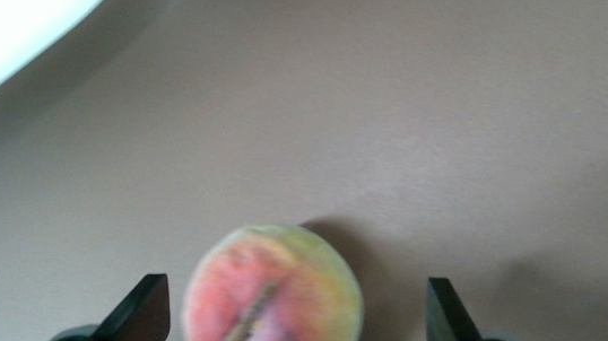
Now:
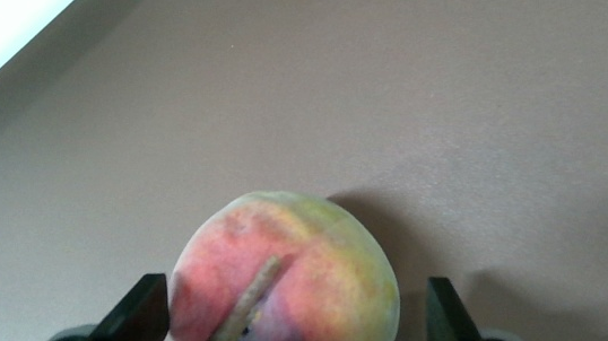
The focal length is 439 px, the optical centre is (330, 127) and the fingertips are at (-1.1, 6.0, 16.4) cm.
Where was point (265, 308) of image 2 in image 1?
[265, 317]
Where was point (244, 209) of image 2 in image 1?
[244, 243]
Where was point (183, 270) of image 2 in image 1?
[198, 291]
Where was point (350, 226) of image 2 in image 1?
[325, 251]
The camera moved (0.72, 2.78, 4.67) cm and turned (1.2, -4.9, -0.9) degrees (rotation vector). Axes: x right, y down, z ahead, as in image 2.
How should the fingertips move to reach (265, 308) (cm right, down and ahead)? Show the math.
In image 1: (265, 317)
Lens distortion: small
With the camera's turn undone = (265, 317) rotated by (-1.2, 4.9, 0.9) degrees = (300, 325)
Disparity in x = 300 - 265 = 35 px
Pixels from centre = 300 - 330 = -30 px
Depth = (focal length * move right - pixels from centre * move ahead) / disparity = (439 * 0.72 - (-30) * 4.67) / 35 = (316.08 - (-140.1)) / 35 = 456.18 / 35 = 13.0 cm
Right of the camera = (x - centre x) * depth / focal length = (265 - 330) * 13.0 / 439 = -1.9 cm
Down from the camera = (y - centre y) * depth / focal length = (308 - 127) * 13.0 / 439 = 5.4 cm
Offset = (right, down, depth) - fingertips = (-1.9, 5.4, 13.0) - (-1.1, 6.0, 16.4) = (-0.8, -0.6, -3.4) cm
If I closed now, would that point be between the fingertips? maybe
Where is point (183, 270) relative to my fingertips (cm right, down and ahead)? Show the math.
In image 1: (198, 291)
Lens distortion: small
With the camera's turn undone = (198, 291) rotated by (-1.2, 4.9, 0.9) degrees = (235, 296)
Disparity in x = 235 - 183 = 52 px
Pixels from centre = 235 - 330 = -95 px
Depth = (focal length * move right - pixels from centre * move ahead) / disparity = (439 * 0.72 - (-95) * 4.67) / 52 = (316.08 - (-443.65)) / 52 = 759.73 / 52 = 14.6 cm
Right of the camera = (x - centre x) * depth / focal length = (183 - 330) * 14.6 / 439 = -4.9 cm
Down from the camera = (y - centre y) * depth / focal length = (270 - 127) * 14.6 / 439 = 4.8 cm
Offset = (right, down, depth) - fingertips = (-4.9, 4.8, 14.6) - (-1.1, 6.0, 16.4) = (-3.8, -1.2, -1.8) cm
If I closed now, would that point be between the fingertips? maybe
